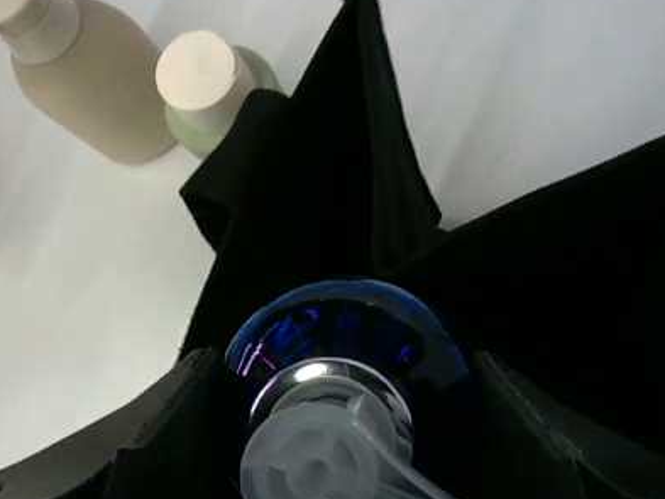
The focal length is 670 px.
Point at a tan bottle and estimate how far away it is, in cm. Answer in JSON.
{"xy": [82, 54], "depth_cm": 39.6}
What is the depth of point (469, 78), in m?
0.491
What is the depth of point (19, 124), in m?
0.552
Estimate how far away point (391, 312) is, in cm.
13.0
